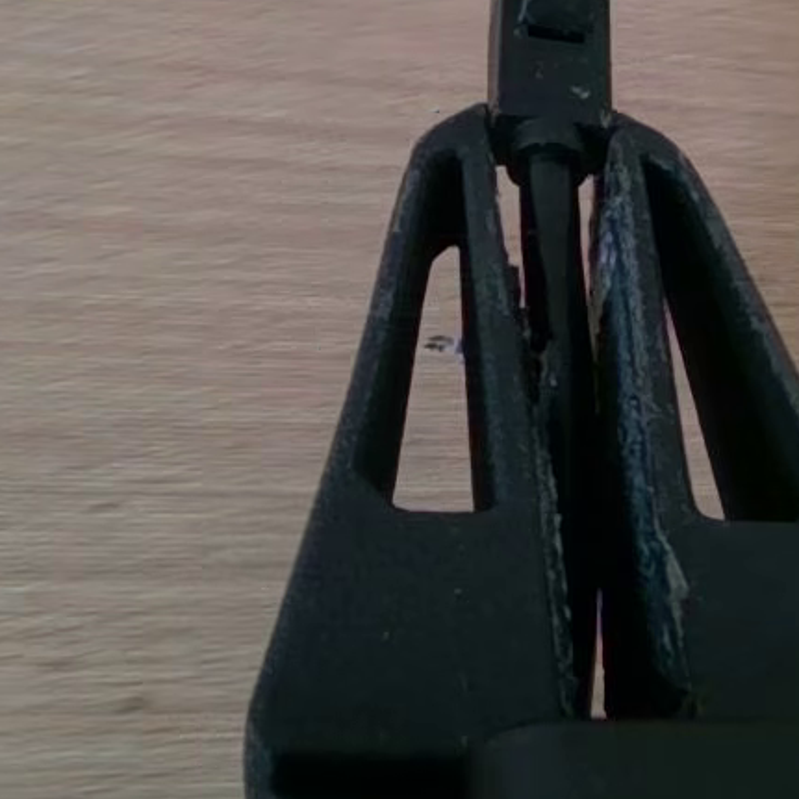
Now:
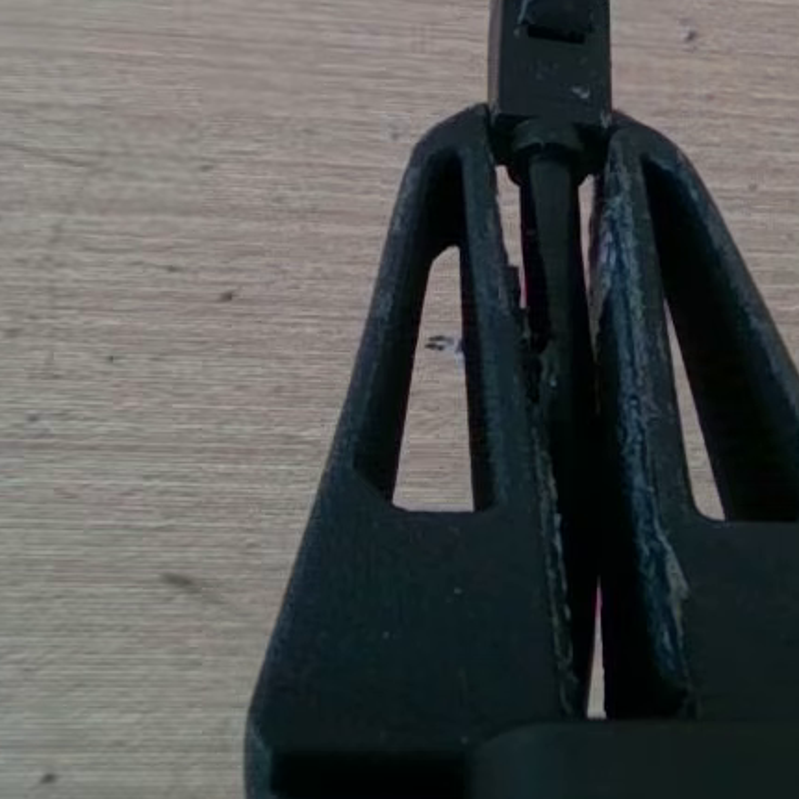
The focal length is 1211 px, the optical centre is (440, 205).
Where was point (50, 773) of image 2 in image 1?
out of view
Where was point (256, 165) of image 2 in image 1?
[160, 505]
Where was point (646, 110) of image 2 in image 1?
hidden
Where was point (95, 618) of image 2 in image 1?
out of view
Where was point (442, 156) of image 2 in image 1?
on the gripper
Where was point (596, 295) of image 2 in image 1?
on the gripper
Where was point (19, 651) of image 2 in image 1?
out of view
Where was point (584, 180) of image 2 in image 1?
on the gripper
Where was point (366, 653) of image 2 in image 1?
on the gripper
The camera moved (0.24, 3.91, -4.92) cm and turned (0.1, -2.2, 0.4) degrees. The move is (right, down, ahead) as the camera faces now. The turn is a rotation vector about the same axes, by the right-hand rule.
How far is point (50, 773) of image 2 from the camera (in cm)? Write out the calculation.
In image 1: out of view, so can't triangulate
Estimated depth ≈ 14.6 cm
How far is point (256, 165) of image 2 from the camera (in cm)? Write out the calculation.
In image 1: (160, 505)
Lens distortion: small
With the camera's turn undone = (160, 505) rotated by (-0.1, 2.2, -0.4) degrees = (211, 507)
Parallax in y = 507 - 165 = 342 px
Pixels from centre = 507 - 205 = 302 px
Depth = (focal length · move down - pixels from centre · move ahead) / parallax = (1211 · 3.91 - 302 · (-4.92)) / 342 = (4735.01 - (-1485.84)) / 342 = 6220.85 / 342 = 18.2 cm
